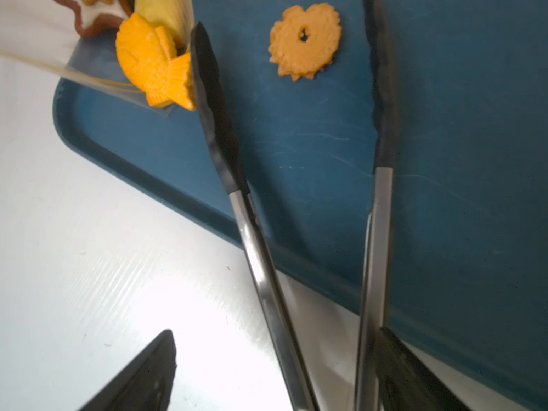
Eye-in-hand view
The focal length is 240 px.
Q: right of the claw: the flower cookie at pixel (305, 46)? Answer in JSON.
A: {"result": true}
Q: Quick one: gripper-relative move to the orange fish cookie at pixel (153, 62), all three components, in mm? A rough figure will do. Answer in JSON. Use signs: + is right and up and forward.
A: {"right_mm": -71, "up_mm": 97, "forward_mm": 100}
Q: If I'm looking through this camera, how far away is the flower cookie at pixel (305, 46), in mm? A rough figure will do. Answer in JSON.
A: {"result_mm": 140}
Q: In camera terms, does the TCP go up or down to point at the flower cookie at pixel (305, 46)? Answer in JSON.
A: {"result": "up"}
